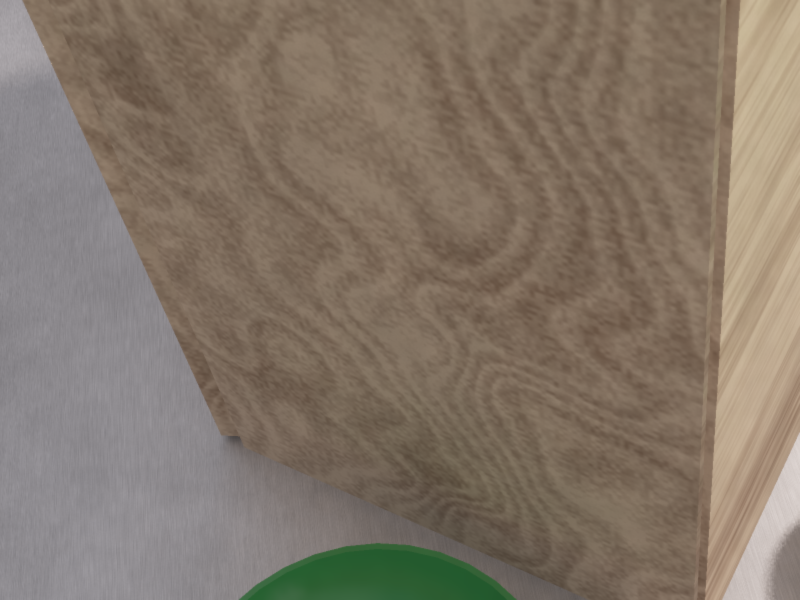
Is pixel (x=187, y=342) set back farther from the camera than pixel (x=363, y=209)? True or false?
true
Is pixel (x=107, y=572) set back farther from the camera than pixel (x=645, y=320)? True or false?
true
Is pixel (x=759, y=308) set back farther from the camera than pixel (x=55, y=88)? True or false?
false
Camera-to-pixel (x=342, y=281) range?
about 0.534 m
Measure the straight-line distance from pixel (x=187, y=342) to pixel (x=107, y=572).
about 0.127 m
